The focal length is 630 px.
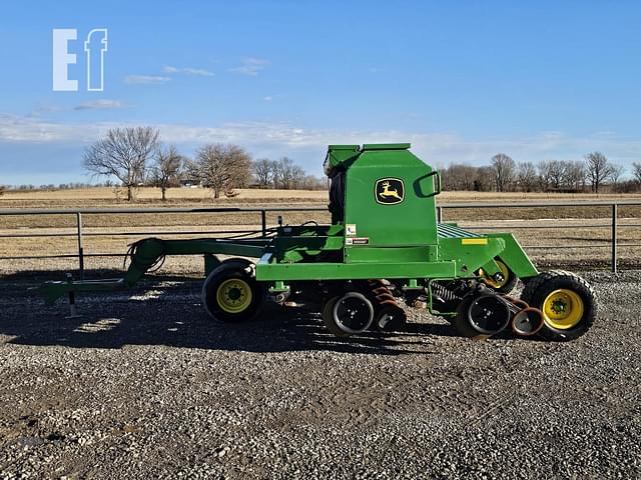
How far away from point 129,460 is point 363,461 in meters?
1.43

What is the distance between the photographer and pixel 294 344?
21.7 feet

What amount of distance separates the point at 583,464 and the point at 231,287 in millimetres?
4673

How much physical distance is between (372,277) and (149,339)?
2.59 meters

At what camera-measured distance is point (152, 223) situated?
1122 inches

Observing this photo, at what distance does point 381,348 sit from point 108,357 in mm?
2692

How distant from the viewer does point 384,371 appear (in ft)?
18.6

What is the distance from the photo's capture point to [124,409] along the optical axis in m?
4.76

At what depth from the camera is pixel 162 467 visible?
379 cm

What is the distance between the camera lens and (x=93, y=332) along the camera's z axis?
7219mm

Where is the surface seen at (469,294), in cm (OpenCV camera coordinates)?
(148, 54, 629)

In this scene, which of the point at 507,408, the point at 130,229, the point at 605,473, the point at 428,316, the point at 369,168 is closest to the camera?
the point at 605,473

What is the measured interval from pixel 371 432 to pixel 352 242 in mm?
2278

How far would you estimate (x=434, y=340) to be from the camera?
675cm

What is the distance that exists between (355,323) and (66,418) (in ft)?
9.04

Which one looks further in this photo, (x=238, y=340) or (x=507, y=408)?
(x=238, y=340)

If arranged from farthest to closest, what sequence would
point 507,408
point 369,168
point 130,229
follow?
point 130,229 > point 369,168 > point 507,408

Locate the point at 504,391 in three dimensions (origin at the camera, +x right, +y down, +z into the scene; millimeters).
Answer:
(1489, 1229, 5133)

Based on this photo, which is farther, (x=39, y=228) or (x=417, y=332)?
(x=39, y=228)

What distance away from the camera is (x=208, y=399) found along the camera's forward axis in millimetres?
4980

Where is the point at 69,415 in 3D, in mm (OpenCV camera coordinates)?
(-1838, 1288, 4641)

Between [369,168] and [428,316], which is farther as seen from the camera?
[428,316]

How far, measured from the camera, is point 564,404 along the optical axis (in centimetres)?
482
